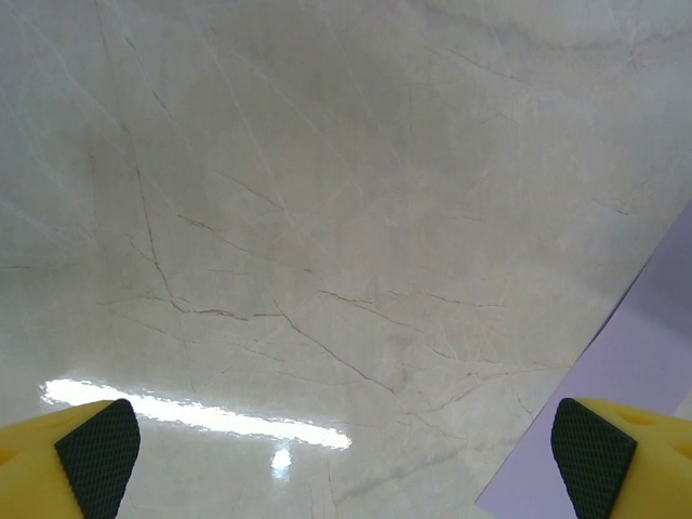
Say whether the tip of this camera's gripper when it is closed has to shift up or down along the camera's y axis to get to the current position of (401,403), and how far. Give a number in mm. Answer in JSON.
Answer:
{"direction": "down", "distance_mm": 24}

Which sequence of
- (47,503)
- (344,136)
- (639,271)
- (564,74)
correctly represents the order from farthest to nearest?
(639,271)
(564,74)
(344,136)
(47,503)

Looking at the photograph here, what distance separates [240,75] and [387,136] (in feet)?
0.174

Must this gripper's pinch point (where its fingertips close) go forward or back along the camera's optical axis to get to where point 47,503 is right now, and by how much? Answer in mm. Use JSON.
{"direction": "back", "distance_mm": 25}

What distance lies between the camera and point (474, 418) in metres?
0.194

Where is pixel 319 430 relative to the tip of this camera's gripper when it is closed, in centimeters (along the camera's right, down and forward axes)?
(-0.9, 3.0, 6.9)

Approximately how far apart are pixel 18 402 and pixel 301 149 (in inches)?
4.39

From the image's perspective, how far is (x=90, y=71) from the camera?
111mm

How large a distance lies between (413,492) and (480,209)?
5.03 inches

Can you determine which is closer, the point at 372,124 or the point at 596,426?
the point at 596,426

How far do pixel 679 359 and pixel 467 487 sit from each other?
159 millimetres

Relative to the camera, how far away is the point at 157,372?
13.4 cm

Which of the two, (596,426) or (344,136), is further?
(344,136)

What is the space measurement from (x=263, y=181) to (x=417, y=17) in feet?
0.254

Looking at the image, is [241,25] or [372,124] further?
[372,124]

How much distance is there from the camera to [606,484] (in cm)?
7.7

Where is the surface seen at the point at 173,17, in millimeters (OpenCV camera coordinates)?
(-46, -67, 116)

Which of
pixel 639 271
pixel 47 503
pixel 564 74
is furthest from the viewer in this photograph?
pixel 639 271

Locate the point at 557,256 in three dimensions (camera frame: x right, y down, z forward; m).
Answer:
(0.100, -0.002, 0.194)

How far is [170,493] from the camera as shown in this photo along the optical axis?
14.3 centimetres

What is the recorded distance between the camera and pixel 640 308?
0.227 meters

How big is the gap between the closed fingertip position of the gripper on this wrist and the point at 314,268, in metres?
0.064

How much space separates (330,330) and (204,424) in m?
0.053

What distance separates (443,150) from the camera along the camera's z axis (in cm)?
15.8

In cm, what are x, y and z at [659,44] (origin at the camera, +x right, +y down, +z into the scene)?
(14.5, -9.8, 19.2)

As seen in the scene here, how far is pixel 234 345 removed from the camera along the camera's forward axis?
142 mm

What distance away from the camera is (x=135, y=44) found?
0.114m
